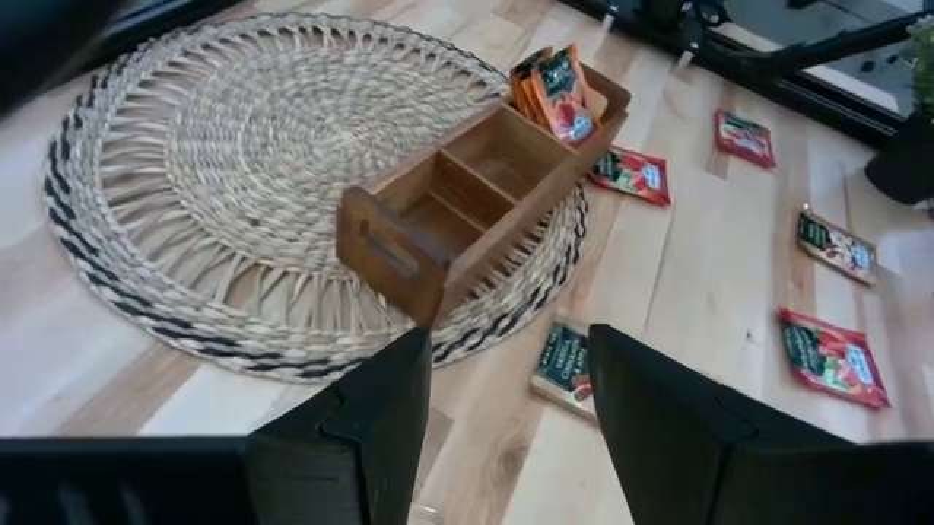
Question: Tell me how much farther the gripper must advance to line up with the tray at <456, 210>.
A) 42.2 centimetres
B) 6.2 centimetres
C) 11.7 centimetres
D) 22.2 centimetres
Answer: D)

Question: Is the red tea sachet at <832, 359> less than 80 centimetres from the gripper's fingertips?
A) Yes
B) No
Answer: A)

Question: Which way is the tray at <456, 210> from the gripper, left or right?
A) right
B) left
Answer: B)

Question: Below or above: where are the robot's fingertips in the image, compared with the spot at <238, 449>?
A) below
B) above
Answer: B)

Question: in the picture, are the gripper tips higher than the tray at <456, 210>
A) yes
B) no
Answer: B)

